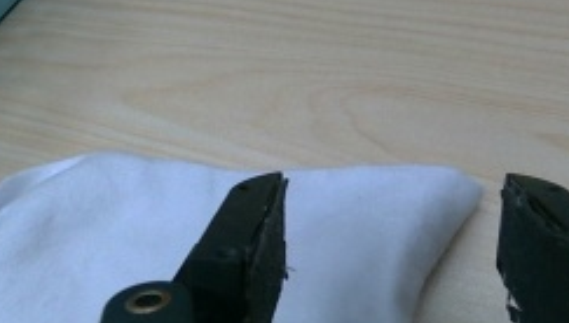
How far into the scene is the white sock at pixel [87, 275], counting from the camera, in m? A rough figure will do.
about 0.16 m
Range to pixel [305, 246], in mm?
about 149 mm
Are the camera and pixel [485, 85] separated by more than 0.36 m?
nope
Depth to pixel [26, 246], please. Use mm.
about 164 mm
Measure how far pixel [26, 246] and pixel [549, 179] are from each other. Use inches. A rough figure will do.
about 6 in
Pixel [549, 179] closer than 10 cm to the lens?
nope
